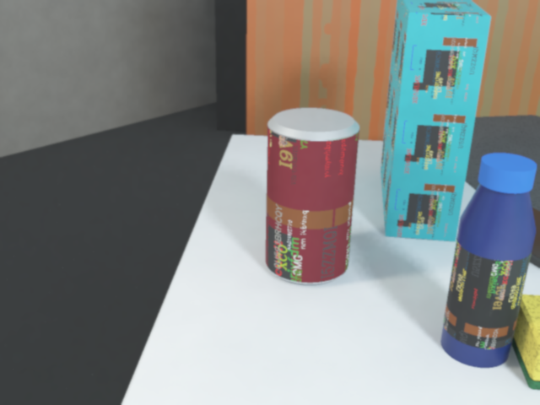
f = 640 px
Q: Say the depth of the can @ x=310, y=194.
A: 44.8 centimeters
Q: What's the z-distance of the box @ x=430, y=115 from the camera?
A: 50.9 centimeters
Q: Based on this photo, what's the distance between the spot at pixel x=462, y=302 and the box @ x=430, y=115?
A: 17.8 centimeters
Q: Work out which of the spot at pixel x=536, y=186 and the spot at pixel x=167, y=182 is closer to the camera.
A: the spot at pixel x=536, y=186
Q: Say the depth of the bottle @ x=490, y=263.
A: 37.0 centimeters
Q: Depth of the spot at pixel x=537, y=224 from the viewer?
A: 56.7 centimeters
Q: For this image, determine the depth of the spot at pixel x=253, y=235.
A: 55.6 centimeters
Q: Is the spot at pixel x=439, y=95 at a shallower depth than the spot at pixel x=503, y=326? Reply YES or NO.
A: NO
